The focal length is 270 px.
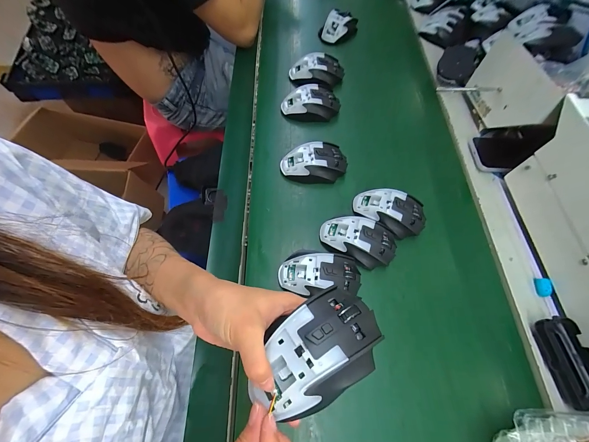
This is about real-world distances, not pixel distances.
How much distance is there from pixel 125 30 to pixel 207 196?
1.301ft

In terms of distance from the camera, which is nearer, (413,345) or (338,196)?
(413,345)

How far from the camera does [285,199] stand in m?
0.461

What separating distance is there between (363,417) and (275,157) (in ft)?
1.377

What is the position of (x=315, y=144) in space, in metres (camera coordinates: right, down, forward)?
(0.037, -0.134, 0.467)

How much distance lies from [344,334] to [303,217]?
0.847 feet

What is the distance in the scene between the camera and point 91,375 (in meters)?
0.197

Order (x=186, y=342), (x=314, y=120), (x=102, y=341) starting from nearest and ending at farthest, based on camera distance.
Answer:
(x=102, y=341), (x=186, y=342), (x=314, y=120)

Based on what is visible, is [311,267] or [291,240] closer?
[311,267]

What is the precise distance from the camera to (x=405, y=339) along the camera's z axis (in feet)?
1.246

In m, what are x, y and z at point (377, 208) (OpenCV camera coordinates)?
(0.133, -0.020, 0.427)

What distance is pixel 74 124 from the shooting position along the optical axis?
55.22 inches

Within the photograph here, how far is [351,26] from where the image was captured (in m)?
0.649

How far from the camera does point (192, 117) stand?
2.672ft

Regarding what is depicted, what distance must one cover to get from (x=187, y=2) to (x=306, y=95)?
31.5 centimetres

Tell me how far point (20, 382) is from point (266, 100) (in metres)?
0.792

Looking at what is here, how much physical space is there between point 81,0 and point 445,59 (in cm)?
78.8

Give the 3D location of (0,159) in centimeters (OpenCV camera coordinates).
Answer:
(-22.1, -4.6, 19.9)

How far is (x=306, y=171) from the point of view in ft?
1.483

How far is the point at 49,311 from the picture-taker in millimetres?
182

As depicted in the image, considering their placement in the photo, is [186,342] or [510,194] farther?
[510,194]

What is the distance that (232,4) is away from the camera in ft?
1.812

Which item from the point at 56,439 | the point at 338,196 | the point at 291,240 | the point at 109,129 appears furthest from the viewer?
the point at 109,129
